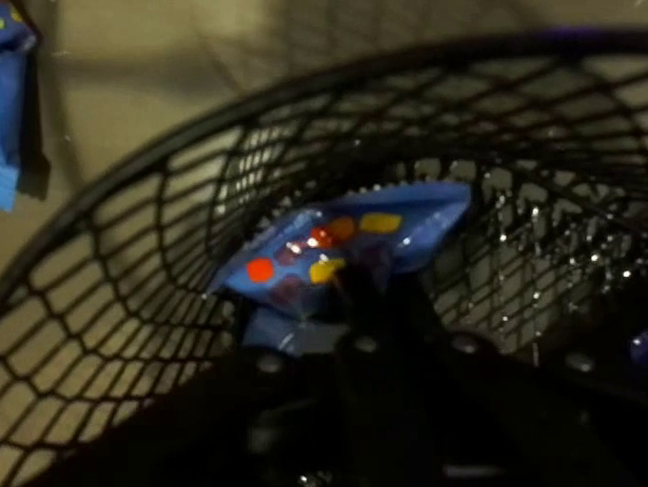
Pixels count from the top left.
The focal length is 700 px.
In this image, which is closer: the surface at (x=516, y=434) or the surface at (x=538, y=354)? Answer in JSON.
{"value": "surface at (x=516, y=434)"}
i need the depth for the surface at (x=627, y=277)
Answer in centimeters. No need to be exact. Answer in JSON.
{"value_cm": 19}
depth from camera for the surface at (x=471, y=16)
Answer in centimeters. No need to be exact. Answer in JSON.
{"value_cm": 17}
